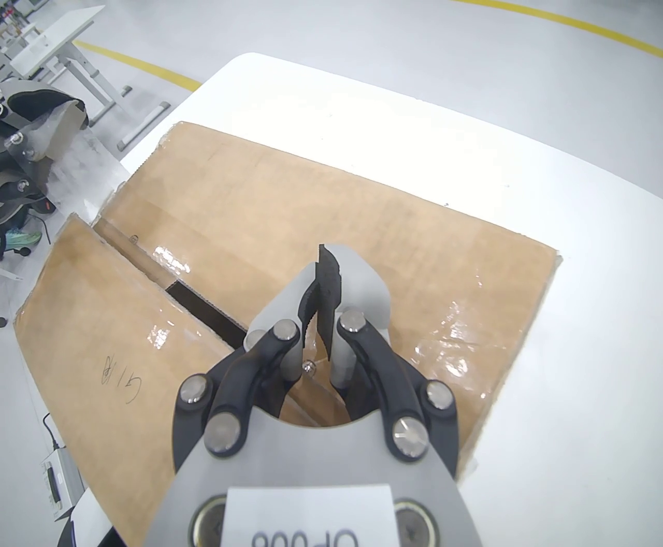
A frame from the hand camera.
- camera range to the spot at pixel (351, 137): 38.8 cm
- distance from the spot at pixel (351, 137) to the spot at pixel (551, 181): 27.4 cm
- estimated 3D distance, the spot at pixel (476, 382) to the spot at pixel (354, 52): 191.1 cm
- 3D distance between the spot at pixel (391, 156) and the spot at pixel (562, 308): 27.4 cm
